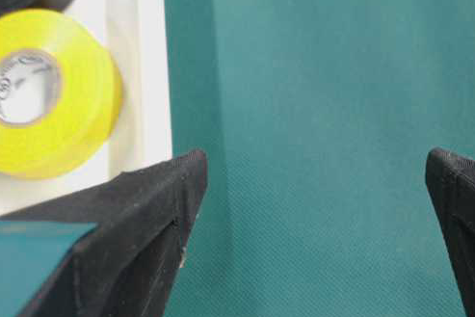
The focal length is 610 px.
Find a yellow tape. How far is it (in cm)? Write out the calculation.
Location: (77, 91)
Edge pixels: (58, 13), (58, 174)
Size in pixels = 174 - 13 = 161 px
Real size ≈ 7.3 cm
Depth = focal length × real size / size in pixels = 610 × 7.3 / 161 = 27.7 cm
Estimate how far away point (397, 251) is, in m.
0.253
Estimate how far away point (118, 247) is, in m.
0.112
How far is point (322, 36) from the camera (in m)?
0.285
